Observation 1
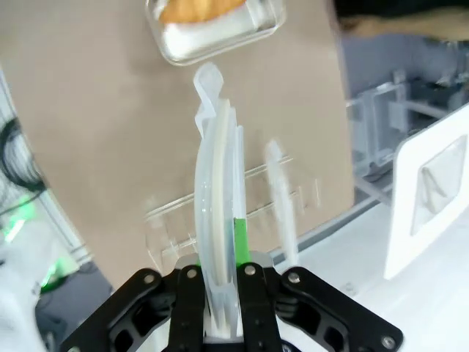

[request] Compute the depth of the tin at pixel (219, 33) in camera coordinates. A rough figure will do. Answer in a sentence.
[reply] In this image, the depth of the tin at pixel (219, 33) is roughly 38 cm.
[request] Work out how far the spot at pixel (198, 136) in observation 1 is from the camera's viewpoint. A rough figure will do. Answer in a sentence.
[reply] The spot at pixel (198, 136) in observation 1 lies at roughly 44 cm from the camera.
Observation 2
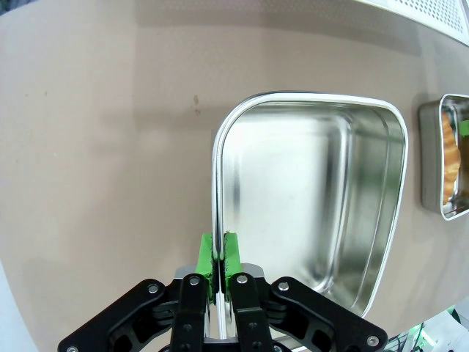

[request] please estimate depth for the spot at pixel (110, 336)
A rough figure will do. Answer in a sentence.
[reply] From where the picture was taken, the spot at pixel (110, 336) is about 8 cm away.
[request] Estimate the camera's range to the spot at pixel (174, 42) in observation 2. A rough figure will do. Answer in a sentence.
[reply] The estimated depth of the spot at pixel (174, 42) in observation 2 from the camera is 28 cm.
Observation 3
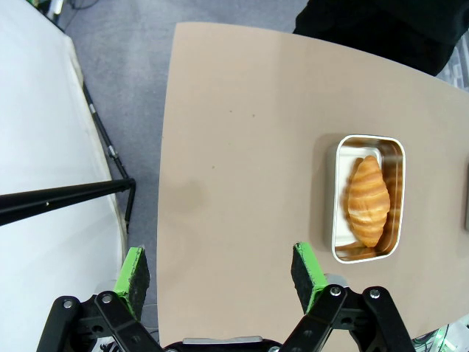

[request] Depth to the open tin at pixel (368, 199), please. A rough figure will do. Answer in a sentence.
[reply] From where the picture was taken, the open tin at pixel (368, 199) is about 37 cm away.
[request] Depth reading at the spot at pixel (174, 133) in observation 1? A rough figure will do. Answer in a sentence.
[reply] Along the camera's viewing axis, the spot at pixel (174, 133) in observation 1 is 43 cm out.
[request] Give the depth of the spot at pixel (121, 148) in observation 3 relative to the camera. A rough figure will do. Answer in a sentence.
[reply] The distance from the camera to the spot at pixel (121, 148) in observation 3 is 130 cm.
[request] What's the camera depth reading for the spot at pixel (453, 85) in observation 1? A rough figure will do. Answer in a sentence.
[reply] The distance between the lens and the spot at pixel (453, 85) in observation 1 is 152 cm.
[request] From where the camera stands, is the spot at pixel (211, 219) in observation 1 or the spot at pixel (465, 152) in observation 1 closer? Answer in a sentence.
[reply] Of the spot at pixel (465, 152) in observation 1 and the spot at pixel (211, 219) in observation 1, the one nearer the lens is the spot at pixel (211, 219) in observation 1.
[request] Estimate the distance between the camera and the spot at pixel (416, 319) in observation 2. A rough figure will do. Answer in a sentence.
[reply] The camera is separated from the spot at pixel (416, 319) in observation 2 by 38 cm.
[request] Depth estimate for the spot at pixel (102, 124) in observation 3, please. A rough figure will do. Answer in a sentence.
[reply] The depth of the spot at pixel (102, 124) in observation 3 is 128 cm.
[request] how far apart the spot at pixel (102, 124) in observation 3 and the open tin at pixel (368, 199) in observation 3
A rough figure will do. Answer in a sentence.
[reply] A straight line from the spot at pixel (102, 124) in observation 3 to the open tin at pixel (368, 199) in observation 3 would be 132 cm long.
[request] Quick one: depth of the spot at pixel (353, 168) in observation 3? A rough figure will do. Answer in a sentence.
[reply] The spot at pixel (353, 168) in observation 3 sits 41 cm from the camera.
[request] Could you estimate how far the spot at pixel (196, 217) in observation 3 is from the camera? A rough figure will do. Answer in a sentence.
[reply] Seen from the camera, the spot at pixel (196, 217) in observation 3 lies at a depth of 38 cm.
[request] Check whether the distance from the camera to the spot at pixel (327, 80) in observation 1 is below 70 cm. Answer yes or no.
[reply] Yes.
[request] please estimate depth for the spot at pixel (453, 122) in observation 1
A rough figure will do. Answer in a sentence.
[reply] The spot at pixel (453, 122) in observation 1 appears at a camera distance of 73 cm.
